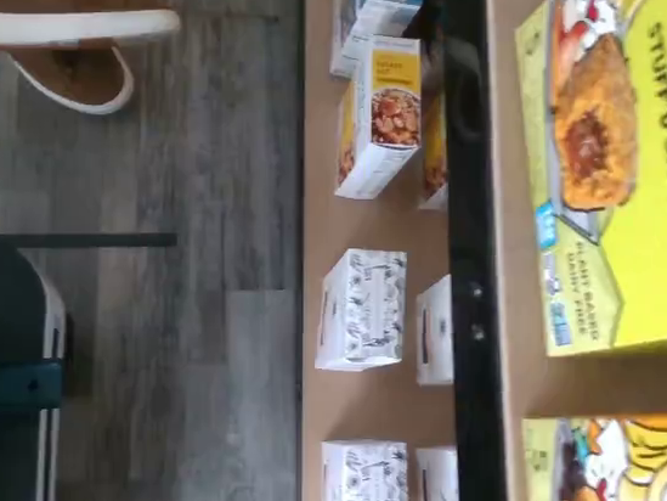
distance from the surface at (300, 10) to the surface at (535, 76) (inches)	34.3
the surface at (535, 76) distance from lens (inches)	13.0
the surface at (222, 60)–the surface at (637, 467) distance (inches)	38.9
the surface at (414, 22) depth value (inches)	36.7
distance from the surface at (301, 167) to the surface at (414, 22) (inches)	10.2
